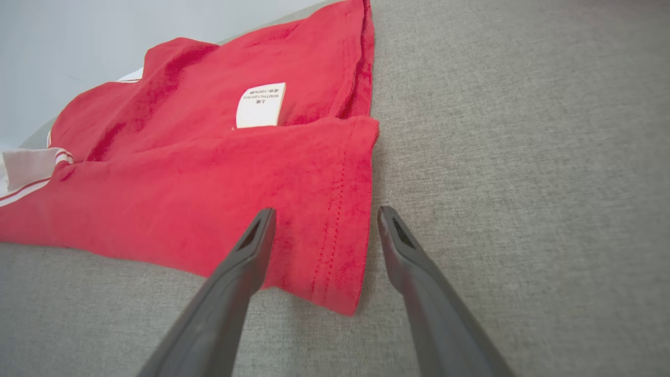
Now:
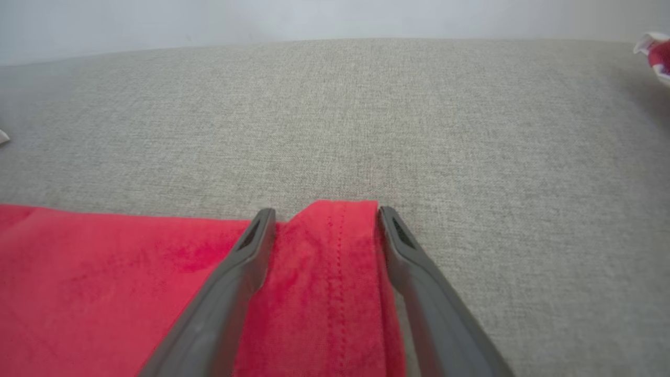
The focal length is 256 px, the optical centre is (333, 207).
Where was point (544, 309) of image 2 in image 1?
[433, 31]
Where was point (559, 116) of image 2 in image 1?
out of view
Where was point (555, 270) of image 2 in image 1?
[440, 19]
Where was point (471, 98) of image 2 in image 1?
out of view
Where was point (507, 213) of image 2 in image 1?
[418, 12]
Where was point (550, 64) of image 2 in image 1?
out of view
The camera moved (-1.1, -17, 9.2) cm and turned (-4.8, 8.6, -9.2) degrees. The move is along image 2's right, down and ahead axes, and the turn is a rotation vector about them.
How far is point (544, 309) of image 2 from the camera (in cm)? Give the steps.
In image 1: (433, 31)
Lens distortion: too large to triangulate
Estimated depth ≈ 9.0 cm
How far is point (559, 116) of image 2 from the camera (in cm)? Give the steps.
In image 1: out of view, so can't triangulate
Estimated depth ≈ 14.1 cm
